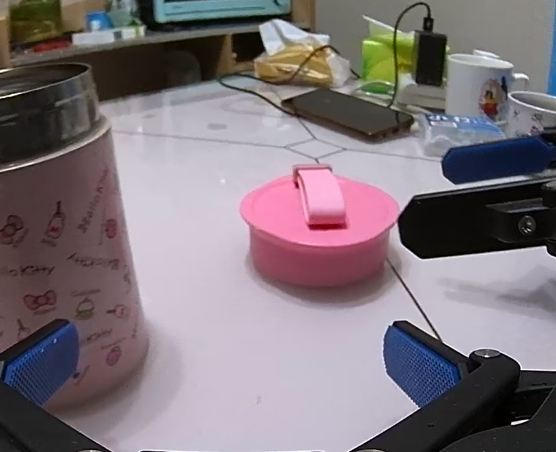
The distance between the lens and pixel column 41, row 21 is 100.8 cm.
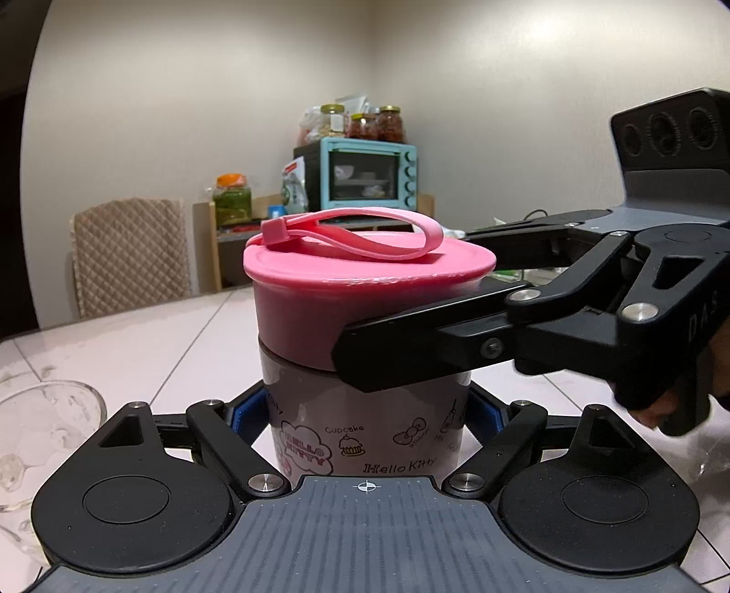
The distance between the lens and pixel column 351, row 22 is 123.0 cm.
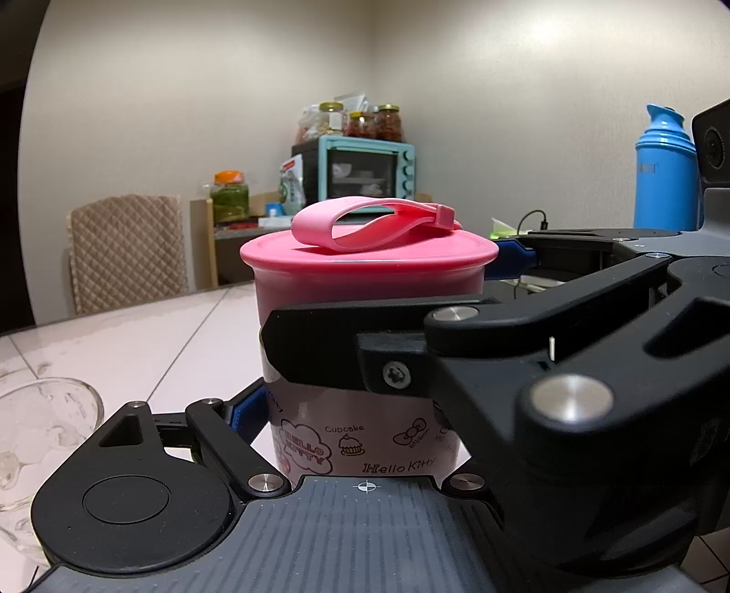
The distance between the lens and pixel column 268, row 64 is 108.6 cm.
